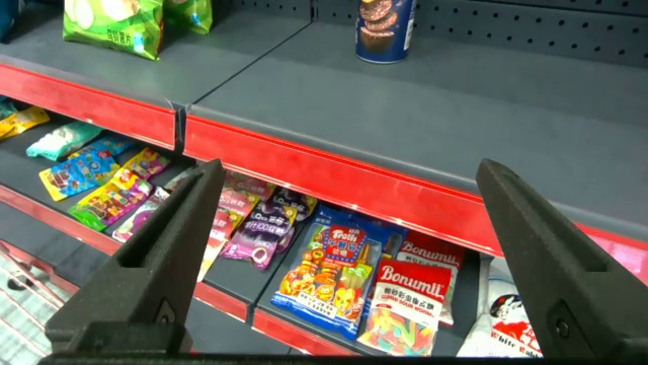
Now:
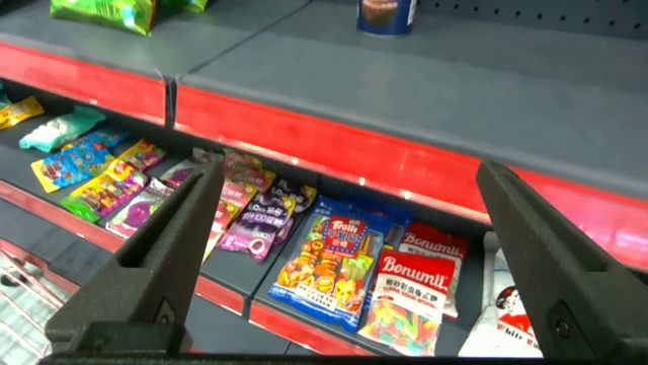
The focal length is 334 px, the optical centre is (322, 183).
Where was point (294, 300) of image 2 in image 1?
[295, 308]
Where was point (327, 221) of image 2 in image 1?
[327, 230]
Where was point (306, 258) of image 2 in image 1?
[307, 266]
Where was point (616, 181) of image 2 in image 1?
[589, 215]
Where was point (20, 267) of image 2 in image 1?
[26, 271]
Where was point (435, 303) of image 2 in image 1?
[432, 311]
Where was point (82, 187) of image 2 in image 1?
[89, 195]
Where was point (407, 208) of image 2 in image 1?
hidden
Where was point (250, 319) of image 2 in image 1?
[253, 326]
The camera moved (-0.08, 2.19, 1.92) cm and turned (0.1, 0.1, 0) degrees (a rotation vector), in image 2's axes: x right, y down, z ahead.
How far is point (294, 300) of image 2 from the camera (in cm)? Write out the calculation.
Same point in image 1: (295, 308)
Lens distortion: small
Corrected for the turn = (295, 308) rotated by (-0.1, -0.1, 0) degrees = (294, 309)
Disparity in y = 309 - 300 = 9 px, too small to triangulate
Estimated depth: about 55.9 cm
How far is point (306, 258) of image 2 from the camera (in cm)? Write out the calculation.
Same point in image 1: (307, 266)
Lens distortion: small
Corrected for the turn = (307, 266) rotated by (-0.1, -0.1, 0) degrees = (306, 267)
Disparity in y = 267 - 258 = 9 px, too small to triangulate
Estimated depth: about 60.8 cm
